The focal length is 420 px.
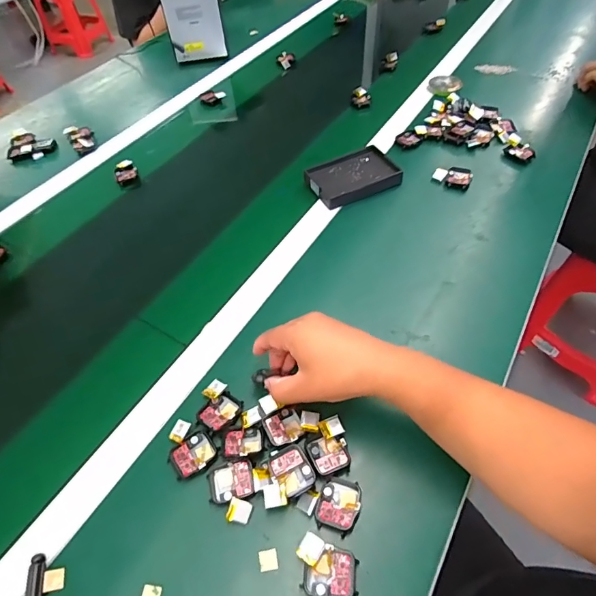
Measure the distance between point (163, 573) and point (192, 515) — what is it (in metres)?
0.050

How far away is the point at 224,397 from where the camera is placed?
46.6cm

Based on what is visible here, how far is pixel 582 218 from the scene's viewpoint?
94.1 centimetres

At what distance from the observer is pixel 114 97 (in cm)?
97.4

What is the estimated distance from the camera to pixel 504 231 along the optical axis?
0.613 meters

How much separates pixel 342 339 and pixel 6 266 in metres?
0.562

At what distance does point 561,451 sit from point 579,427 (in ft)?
0.098

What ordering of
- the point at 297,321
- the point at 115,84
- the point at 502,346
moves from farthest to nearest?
the point at 115,84 → the point at 502,346 → the point at 297,321

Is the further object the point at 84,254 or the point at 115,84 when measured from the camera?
the point at 115,84

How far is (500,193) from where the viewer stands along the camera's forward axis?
66.1 centimetres

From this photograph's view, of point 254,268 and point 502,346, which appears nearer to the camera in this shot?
point 502,346

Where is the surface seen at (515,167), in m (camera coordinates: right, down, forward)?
(0.366, -0.219, 0.706)

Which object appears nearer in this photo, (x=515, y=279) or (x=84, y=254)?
(x=515, y=279)

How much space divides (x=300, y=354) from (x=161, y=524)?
0.205 m

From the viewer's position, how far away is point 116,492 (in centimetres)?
41.5

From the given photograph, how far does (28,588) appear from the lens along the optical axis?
1.178 ft

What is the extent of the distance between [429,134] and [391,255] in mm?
287

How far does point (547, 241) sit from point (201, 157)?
60.0 cm

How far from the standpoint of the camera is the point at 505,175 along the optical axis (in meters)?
0.690

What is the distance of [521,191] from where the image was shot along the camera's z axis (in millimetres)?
660

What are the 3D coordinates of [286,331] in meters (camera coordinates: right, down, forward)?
(-0.011, 0.033, 0.414)

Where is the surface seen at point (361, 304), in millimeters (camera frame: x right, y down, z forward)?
(85, 9, 568)

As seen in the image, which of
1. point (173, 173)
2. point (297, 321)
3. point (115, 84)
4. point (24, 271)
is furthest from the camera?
point (115, 84)
